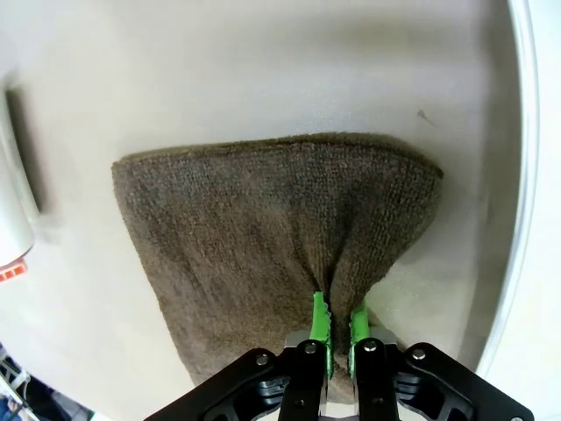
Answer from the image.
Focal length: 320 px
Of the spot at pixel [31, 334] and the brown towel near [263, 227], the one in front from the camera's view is the brown towel near [263, 227].
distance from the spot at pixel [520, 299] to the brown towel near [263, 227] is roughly 0.14 meters
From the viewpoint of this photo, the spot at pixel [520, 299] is 0.13 meters away.
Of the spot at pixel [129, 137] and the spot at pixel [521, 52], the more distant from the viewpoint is the spot at pixel [129, 137].
